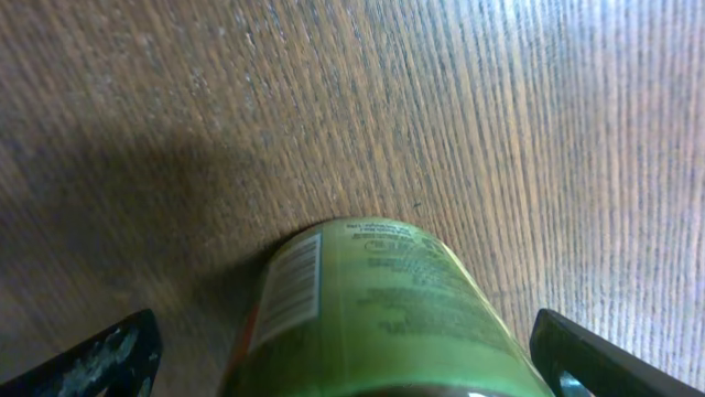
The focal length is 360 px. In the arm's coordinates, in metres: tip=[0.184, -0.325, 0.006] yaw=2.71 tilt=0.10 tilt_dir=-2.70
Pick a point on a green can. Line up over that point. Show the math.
Green can: pixel (376, 323)
Where the gripper would land: (345, 291)
Offset right in the image ≈ 0.003 m
Offset up in the image ≈ 0.028 m, after correcting for the viewing angle (in raw pixels, the point is below the landing spot)
Image right, in the arm's axes = (cos(yaw), sin(yaw)) = (cos(2.71), sin(2.71)) = (-0.908, 0.418)
Image up, in the arm's axes = (-sin(yaw), cos(yaw)) = (-0.418, -0.908)
Move = offset right · image right + offset up · image up = 0.003 · (-0.908, 0.418) + 0.028 · (-0.418, -0.908) = (-0.014, -0.024) m
New position = tip + move = (0.184, -0.325) + (-0.014, -0.024) = (0.170, -0.349) m
Distance to move = √((-0.014)² + (-0.024)²) = 0.028 m
Already lined up (within 0.02 m)? 0.028 ≥ 0.02, so no
